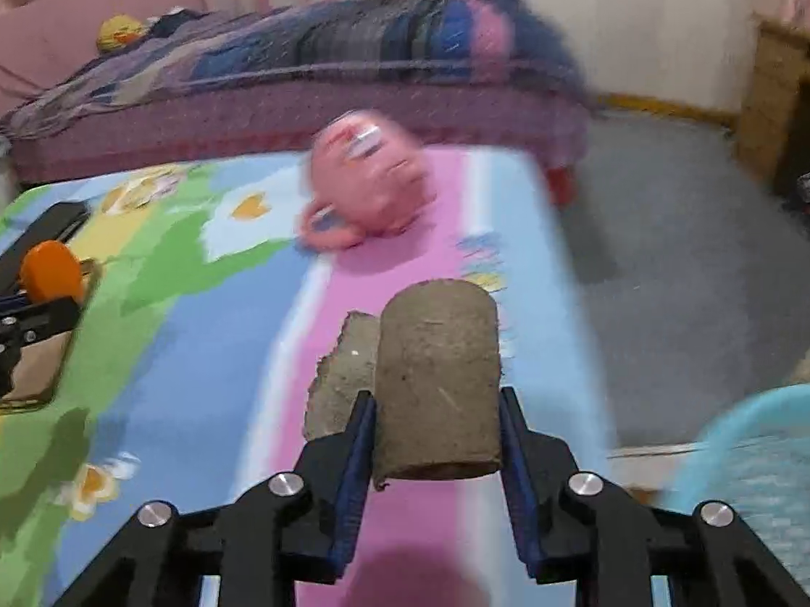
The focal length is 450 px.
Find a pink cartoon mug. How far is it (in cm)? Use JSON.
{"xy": [368, 166], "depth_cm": 28.4}
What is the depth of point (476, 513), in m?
0.166
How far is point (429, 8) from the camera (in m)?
1.253
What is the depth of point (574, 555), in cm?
6.2
